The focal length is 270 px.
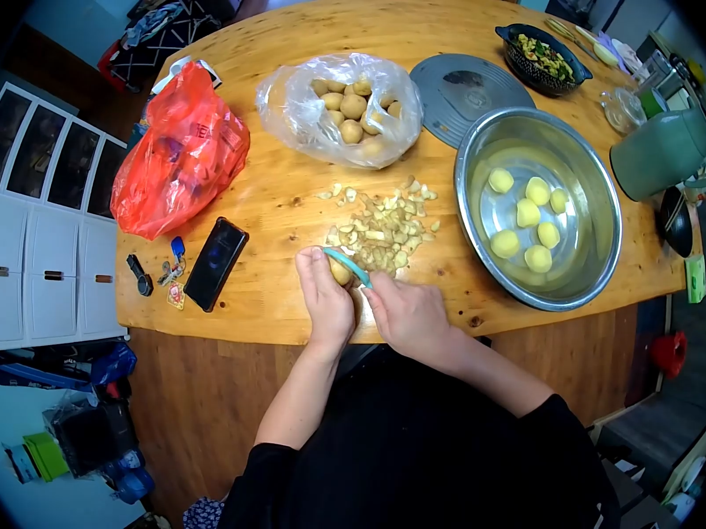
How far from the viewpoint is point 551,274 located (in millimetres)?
368

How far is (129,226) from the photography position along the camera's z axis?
1.269 feet

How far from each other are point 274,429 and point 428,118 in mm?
582

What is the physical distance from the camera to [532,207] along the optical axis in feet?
1.165

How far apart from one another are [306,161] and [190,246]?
28.7cm

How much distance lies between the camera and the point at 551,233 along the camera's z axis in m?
0.349

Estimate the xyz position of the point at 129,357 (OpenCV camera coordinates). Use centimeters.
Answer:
(-153.5, 62.3, 131.2)

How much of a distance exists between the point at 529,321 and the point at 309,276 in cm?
35.3

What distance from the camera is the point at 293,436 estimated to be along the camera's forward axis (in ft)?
1.139

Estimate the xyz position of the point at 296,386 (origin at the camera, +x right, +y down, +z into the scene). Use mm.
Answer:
(-80, 174, 354)

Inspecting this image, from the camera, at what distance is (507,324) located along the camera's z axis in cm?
38.1

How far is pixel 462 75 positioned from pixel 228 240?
579 millimetres

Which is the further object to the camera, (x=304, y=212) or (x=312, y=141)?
(x=304, y=212)

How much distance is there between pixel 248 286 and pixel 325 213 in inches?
7.31

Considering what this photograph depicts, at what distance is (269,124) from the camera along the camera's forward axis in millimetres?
322

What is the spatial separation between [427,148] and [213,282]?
0.457 meters

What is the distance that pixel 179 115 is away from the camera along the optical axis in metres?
0.330

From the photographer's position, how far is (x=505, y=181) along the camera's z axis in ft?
1.213

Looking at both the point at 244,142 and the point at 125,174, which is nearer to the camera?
the point at 125,174

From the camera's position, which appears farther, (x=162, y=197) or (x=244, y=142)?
(x=244, y=142)

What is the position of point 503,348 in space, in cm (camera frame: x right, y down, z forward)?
(71.3, 39.1, 109.6)
